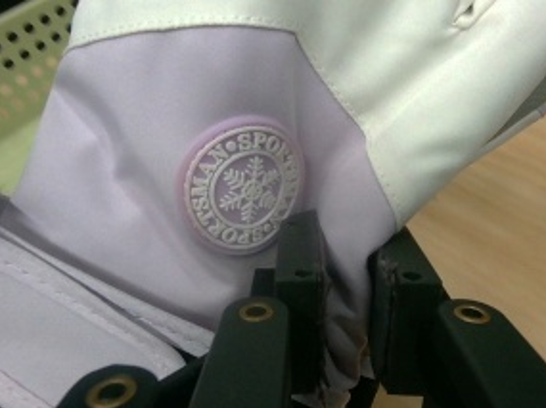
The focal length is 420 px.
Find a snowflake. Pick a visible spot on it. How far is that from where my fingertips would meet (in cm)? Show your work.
Where the fingertips would meet: at (330, 261), depth: about 11.2 cm
Snowflake: at (244, 188), depth: about 9.3 cm
Ahead = object depth - fingertip depth = 9.3 - 11.2 = -1.9 cm
Right of the fingertips: about -2.1 cm
Down from the fingertips: about -1.8 cm
Total distance = sqrt(ahead^2 + right^2 + down^2) = sqrt((-1.9)^2 + (-2.1)^2 + (-1.8)^2) = 3.4 cm
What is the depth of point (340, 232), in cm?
9.5
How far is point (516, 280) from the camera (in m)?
0.26
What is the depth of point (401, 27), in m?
0.08
